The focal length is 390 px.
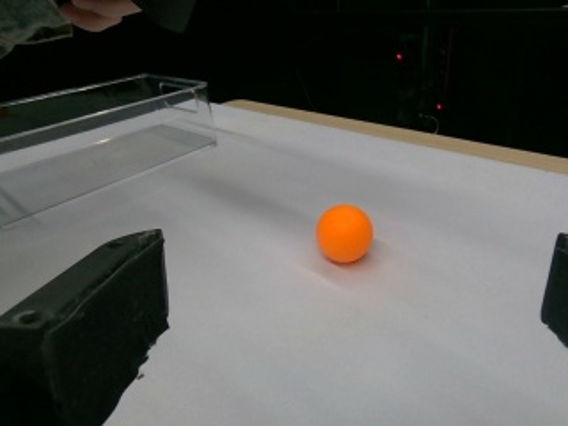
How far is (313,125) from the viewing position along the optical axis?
1.792 feet

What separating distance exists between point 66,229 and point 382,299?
288 millimetres

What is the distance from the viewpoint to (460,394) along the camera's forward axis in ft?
0.58

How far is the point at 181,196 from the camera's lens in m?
0.40

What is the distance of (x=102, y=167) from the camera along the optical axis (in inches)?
16.68

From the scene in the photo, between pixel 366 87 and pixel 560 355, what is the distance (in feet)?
4.83

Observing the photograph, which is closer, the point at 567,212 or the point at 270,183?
the point at 567,212

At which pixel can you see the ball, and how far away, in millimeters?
[345,233], 251 millimeters

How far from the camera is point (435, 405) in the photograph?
175 millimetres

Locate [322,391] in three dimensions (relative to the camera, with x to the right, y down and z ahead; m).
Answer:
(0.019, 0.089, 0.190)

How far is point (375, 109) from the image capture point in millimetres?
1548

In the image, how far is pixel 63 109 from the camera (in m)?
0.50

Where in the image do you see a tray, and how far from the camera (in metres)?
(73, 144), 0.389 metres

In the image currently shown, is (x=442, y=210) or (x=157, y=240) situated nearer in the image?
(x=157, y=240)

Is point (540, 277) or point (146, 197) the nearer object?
point (540, 277)

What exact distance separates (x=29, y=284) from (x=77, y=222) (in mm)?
86

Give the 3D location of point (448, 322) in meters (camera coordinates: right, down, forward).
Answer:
(0.095, 0.063, 0.215)

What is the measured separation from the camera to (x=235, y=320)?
0.789ft

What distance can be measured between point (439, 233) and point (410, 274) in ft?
0.18
